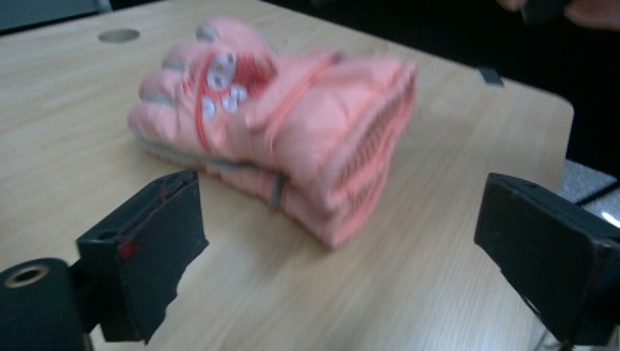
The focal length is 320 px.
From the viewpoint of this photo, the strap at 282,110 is 171 mm away.
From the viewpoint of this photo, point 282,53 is 409 mm away.
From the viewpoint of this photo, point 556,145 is 305 mm away.
